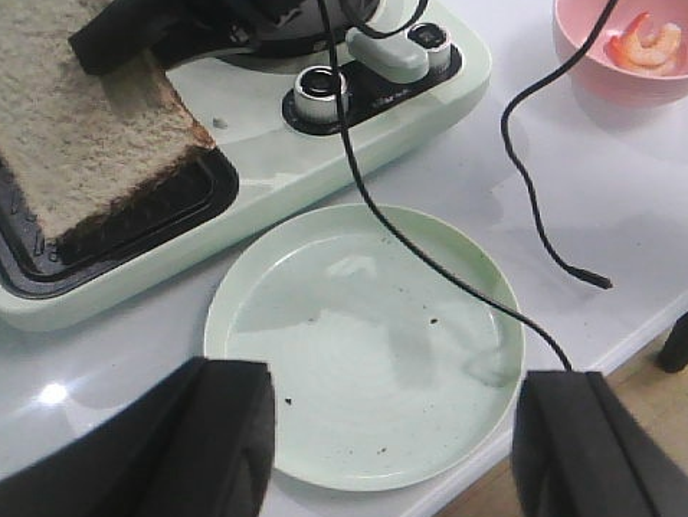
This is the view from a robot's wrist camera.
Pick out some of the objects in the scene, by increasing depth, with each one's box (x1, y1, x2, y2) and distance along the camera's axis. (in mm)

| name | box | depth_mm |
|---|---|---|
| light green plate | [204, 204, 524, 491] | 413 |
| shrimp | [606, 12, 682, 75] | 566 |

